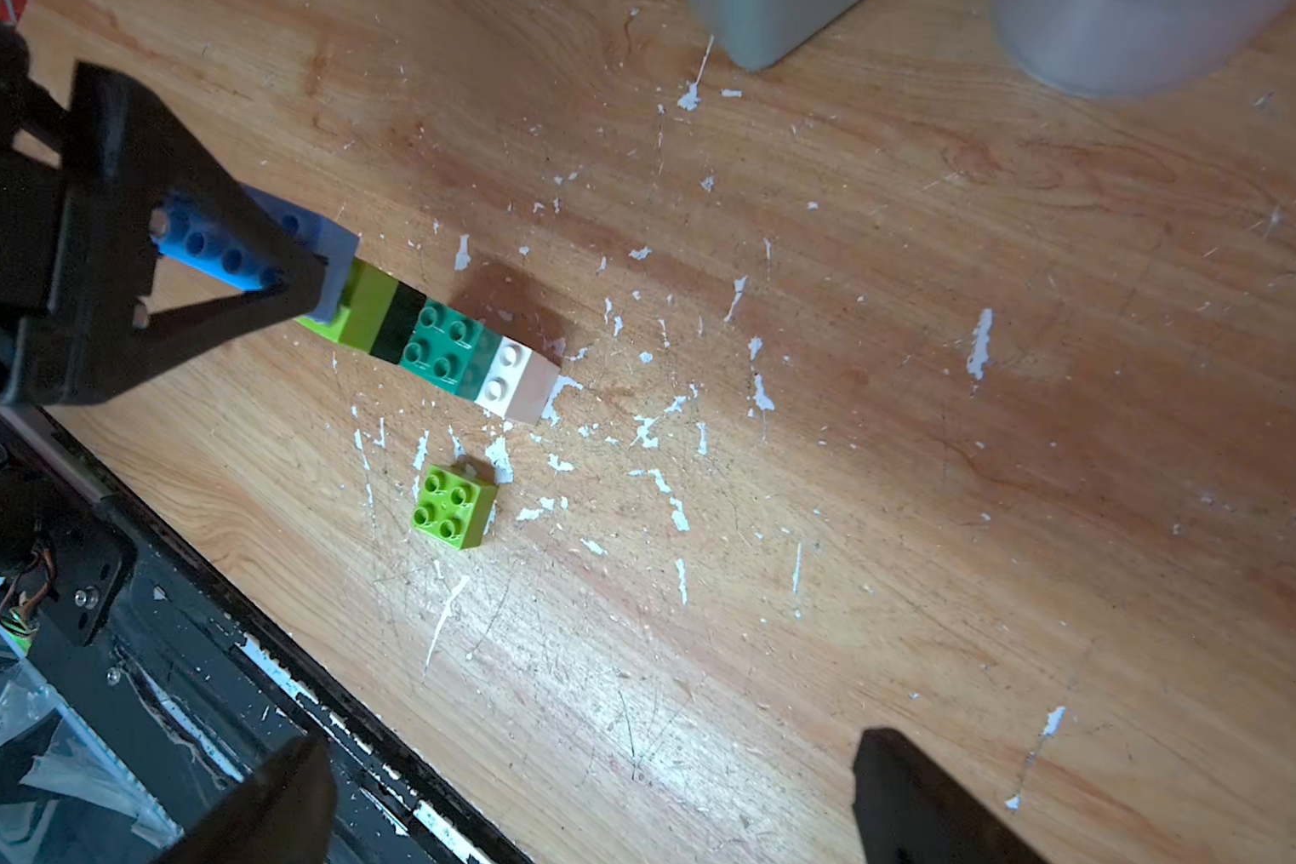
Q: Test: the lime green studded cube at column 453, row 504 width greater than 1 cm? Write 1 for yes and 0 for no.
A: 1
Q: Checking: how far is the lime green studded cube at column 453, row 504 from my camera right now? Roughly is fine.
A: Estimated at 28 cm.
